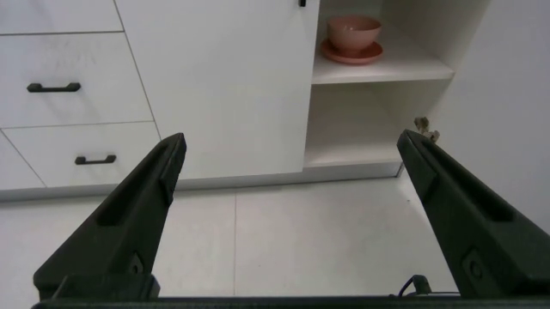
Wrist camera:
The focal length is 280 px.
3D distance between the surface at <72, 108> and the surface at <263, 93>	44 cm
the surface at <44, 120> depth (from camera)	67 cm
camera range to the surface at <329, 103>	105 cm
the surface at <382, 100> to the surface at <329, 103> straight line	20 cm
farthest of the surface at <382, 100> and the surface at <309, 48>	the surface at <382, 100>
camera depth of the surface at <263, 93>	66 cm
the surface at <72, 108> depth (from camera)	65 cm
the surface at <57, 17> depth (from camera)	52 cm
